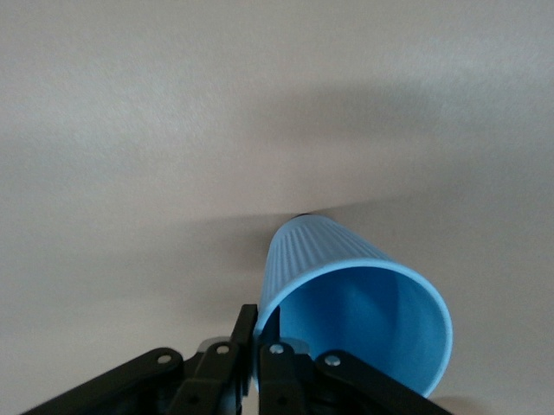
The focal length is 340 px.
How distant is the spot at column 251, row 67 from the blue cup near column 355, row 314?
about 169 millimeters
How far away from the viewer does the spot at column 317, row 70 sit?
about 209 millimeters
Tell me the distance from the camera to the spot at column 370, row 281.
about 214 millimeters
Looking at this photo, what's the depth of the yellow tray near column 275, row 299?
yellow tray not visible
